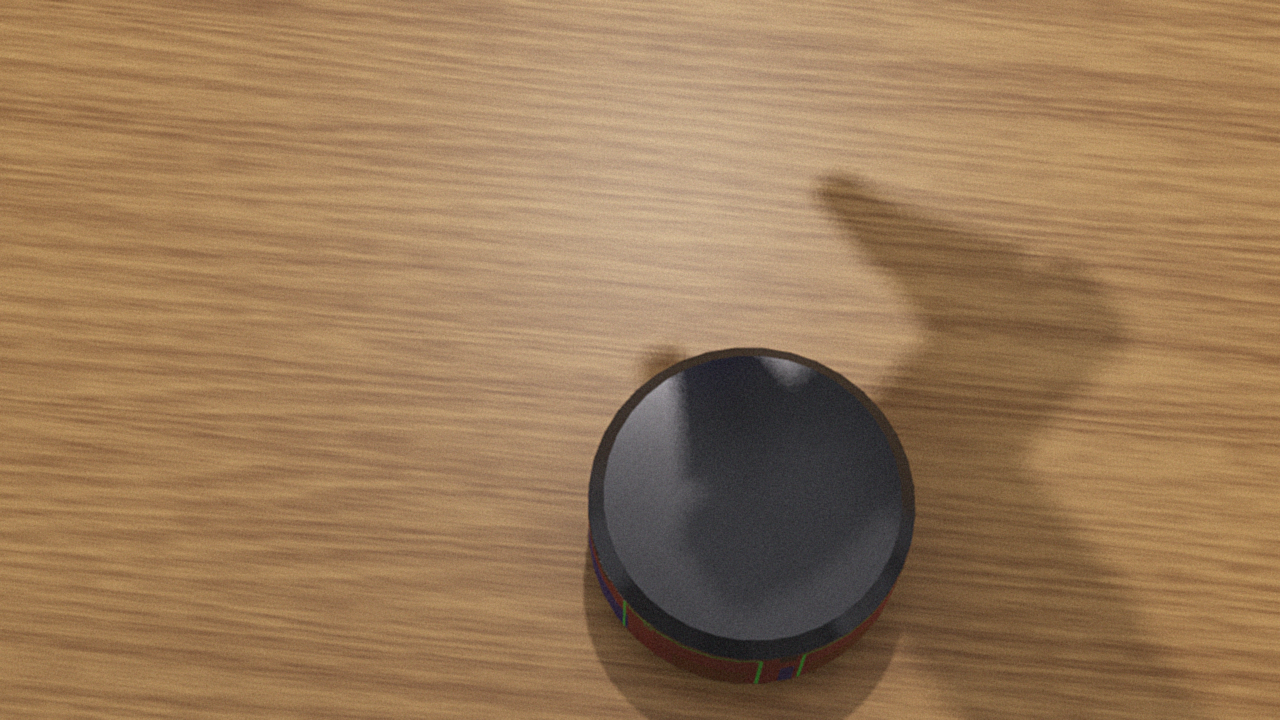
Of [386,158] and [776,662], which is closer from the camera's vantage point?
[776,662]

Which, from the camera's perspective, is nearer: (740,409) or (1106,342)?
(740,409)

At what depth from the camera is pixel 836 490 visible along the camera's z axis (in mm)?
576

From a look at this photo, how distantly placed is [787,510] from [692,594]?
0.109ft

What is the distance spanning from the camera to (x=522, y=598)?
23.65 inches

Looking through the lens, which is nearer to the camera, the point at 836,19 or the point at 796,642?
the point at 796,642

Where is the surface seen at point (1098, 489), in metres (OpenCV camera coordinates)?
(0.126, 0.036, 0.614)

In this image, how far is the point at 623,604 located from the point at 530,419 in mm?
69

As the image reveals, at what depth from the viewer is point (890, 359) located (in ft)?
2.058

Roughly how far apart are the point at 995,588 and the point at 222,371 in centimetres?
22.1

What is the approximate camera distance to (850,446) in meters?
0.581

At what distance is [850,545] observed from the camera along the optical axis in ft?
1.873

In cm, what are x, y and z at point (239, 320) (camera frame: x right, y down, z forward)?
(-11.3, -1.1, 62.9)

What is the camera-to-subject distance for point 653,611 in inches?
22.27

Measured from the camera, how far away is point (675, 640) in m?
0.566

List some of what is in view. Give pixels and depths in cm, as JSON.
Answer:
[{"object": "can", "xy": [749, 514], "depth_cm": 57.4}]

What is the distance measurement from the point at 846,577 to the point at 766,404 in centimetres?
5.1

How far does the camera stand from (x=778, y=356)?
1.938ft
